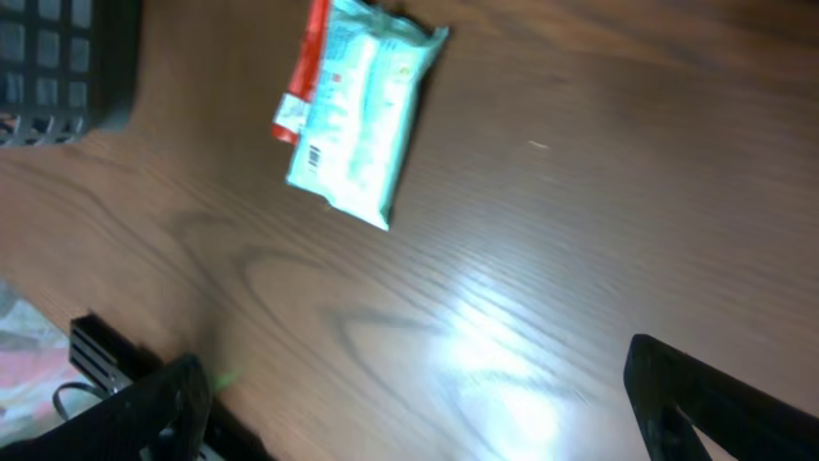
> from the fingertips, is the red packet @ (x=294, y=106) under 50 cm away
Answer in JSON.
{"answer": true}
